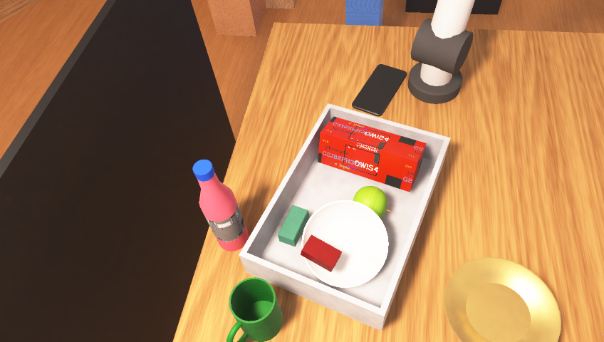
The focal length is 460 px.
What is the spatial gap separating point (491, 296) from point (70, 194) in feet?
2.518

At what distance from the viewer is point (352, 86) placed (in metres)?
1.104

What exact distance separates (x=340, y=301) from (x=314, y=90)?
0.545m

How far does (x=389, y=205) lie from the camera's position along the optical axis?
90.1 centimetres

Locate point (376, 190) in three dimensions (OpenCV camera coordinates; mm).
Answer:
(137, 36, 847)

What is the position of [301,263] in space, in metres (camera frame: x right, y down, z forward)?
(-0.001, 0.171, 0.845)

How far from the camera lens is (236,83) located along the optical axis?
2.431 meters

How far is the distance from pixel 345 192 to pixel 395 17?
1.996 metres

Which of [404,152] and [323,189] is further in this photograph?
[323,189]

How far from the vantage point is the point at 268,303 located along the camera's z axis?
2.643 ft

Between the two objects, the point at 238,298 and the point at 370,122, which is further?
the point at 370,122

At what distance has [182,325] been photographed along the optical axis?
2.624ft

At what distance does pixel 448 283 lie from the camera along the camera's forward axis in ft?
2.557

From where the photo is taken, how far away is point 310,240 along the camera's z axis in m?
0.796

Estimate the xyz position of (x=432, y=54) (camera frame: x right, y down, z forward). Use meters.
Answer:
(0.272, -0.242, 0.959)

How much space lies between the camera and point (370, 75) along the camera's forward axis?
110.8 cm

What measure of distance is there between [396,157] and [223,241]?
0.355 meters

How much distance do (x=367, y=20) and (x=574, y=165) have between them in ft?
4.051

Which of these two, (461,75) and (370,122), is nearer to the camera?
(370,122)

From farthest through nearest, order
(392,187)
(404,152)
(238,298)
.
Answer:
(392,187) > (404,152) > (238,298)

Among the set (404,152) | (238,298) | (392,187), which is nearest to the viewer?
(238,298)

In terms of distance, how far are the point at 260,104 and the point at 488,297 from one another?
2.102 feet

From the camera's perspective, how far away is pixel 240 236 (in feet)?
2.787
